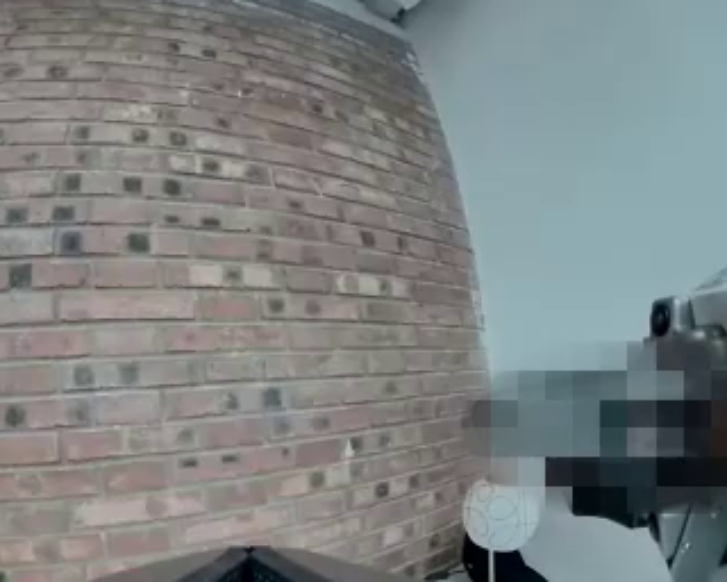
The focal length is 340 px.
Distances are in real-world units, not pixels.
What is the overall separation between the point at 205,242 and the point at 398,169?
24.39 inches

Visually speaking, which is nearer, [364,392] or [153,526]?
[153,526]

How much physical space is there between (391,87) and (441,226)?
0.495m

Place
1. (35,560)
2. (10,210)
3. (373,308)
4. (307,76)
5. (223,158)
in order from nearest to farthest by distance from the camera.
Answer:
(35,560) → (10,210) → (223,158) → (373,308) → (307,76)

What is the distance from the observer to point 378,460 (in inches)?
28.21

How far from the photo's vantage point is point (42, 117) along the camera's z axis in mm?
473

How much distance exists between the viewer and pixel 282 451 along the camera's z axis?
581 millimetres

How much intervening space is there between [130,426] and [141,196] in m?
0.419

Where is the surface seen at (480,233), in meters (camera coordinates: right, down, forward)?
(0.359, -0.182, 1.125)

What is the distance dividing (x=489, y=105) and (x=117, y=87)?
3.378 feet

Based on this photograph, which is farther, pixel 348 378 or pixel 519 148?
pixel 519 148

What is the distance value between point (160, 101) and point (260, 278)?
0.445 m

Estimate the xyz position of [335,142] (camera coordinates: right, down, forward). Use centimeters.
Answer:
(-5.8, -38.1, 89.9)

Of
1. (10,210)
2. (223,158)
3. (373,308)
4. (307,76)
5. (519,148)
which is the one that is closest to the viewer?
(10,210)

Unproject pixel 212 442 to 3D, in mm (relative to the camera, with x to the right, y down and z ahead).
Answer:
(-250, 253, 503)

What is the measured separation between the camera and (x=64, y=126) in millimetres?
497

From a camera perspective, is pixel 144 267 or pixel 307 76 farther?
pixel 307 76

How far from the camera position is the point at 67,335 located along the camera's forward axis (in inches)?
15.94

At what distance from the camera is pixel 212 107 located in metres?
0.708

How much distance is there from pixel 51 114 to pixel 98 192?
0.704 feet

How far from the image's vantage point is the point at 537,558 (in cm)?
77.0

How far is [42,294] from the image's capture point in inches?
15.64

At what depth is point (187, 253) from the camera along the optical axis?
575 mm
